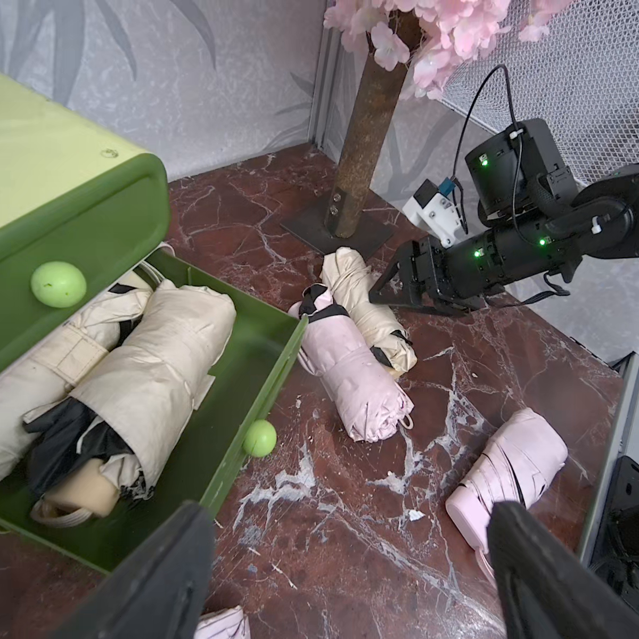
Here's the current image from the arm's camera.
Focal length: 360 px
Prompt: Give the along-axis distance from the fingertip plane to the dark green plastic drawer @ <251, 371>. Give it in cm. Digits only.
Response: 19.6

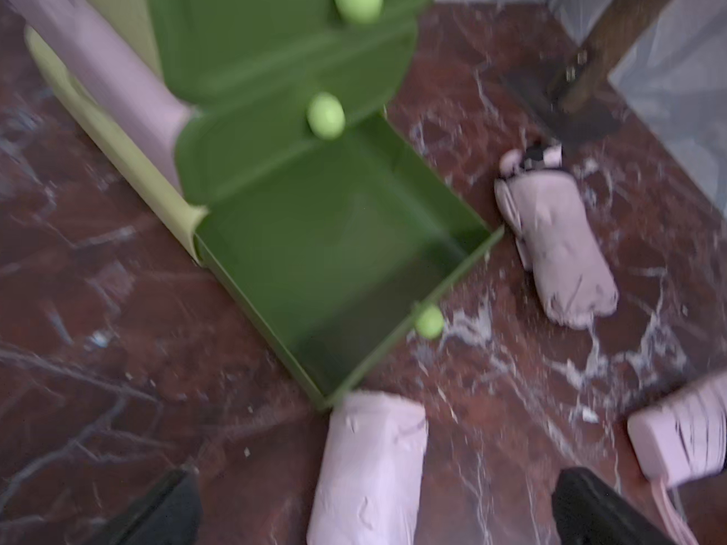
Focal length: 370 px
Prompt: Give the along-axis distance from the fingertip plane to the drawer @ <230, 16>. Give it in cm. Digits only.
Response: 11.5

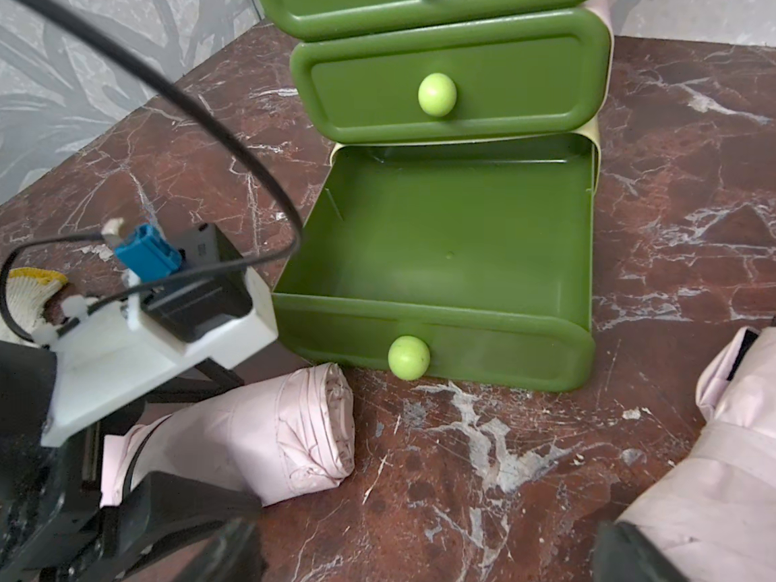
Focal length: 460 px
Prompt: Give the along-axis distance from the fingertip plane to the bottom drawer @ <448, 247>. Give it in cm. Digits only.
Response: 25.6

